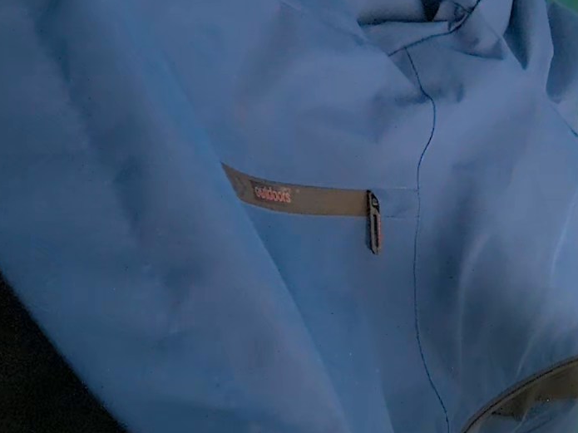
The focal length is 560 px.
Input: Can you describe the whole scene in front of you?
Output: I see a close-up of crumpled blue fabric that looks like a jacket or similar garment, with a dark line of stitching running down it. A greyish zip strip with small lettering and a dark zip pull crosses the middle. The lighting is dim, and the lower left corner is nearly black.
Input: How far is the surface at [529, 135] located from the short pocket zip at [305, 202]? Tell me briefly.
Output: About 6.9 in, straight-line.
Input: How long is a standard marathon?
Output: A standard marathon is about 42.2 kilometres, or 26.2 miles, long.
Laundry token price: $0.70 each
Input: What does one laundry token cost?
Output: One laundry token costs $0.70.
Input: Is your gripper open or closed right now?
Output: I can't tell, because no part of my gripper is clearly visible in this photo.
